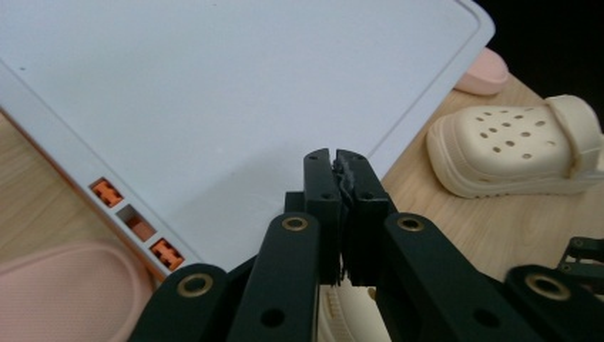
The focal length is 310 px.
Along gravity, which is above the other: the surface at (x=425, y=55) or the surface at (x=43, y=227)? surface at (x=425, y=55)
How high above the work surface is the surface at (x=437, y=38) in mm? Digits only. 170
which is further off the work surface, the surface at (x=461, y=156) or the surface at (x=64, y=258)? surface at (x=461, y=156)
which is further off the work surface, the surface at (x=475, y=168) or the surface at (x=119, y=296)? surface at (x=475, y=168)
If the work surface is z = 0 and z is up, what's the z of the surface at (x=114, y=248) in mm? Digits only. 20
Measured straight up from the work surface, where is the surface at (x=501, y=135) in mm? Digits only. 66
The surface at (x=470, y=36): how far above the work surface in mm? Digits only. 170
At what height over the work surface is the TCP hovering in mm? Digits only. 175
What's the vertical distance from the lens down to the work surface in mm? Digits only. 268
